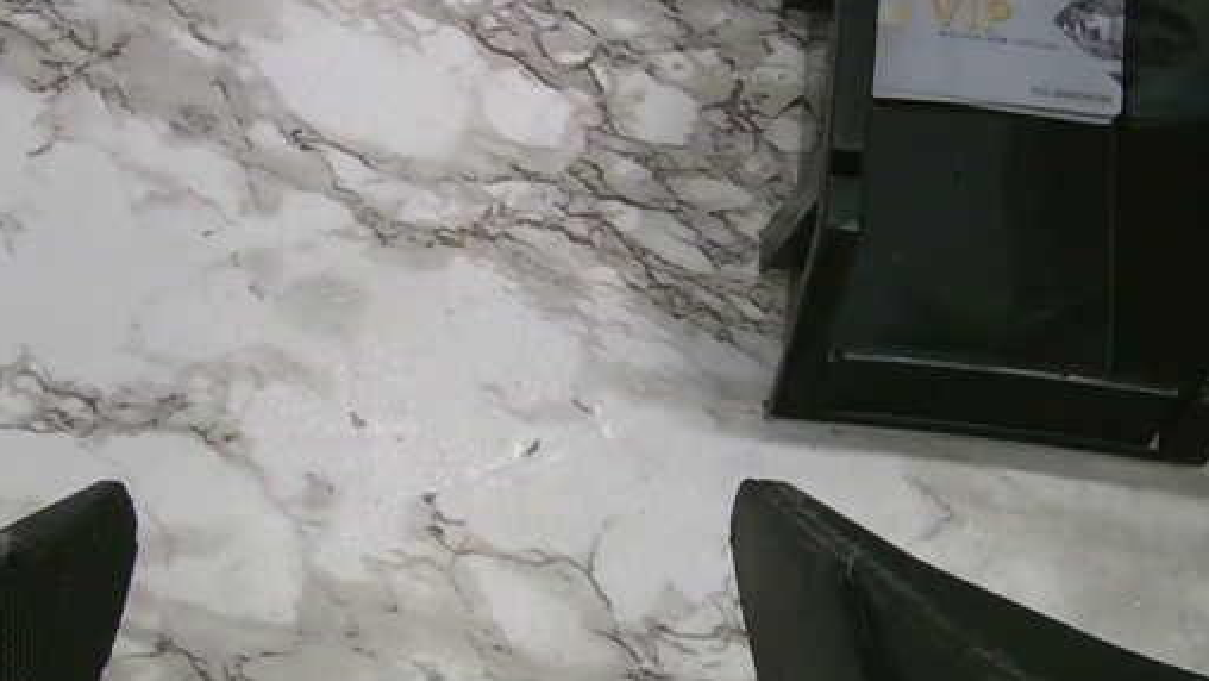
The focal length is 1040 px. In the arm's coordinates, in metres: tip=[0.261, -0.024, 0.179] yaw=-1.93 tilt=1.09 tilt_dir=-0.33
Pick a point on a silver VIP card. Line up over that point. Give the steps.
Silver VIP card: at (1003, 22)
Spot straight below the gripper: (484, 552)
Gap right in the image ≈ 0.169 m
Gap up in the image ≈ 0.168 m
Image right, in the arm's axes = (cos(yaw), sin(yaw)) = (cos(-1.93), sin(-1.93)) = (-0.352, -0.936)
Image up, in the arm's axes = (-sin(yaw), cos(yaw)) = (0.936, -0.352)
Move = gap right × image right + gap up × image up = 0.169 × (-0.352, -0.936) + 0.168 × (0.936, -0.352) = (0.098, -0.217) m
Target = tip + move = (0.261, -0.024) + (0.098, -0.217) = (0.359, -0.241) m
Distance to move = √(0.098² + (-0.217)²) = 0.238 m
Lined up before the move (within 0.02 m)? 0.238 ≥ 0.02, so no
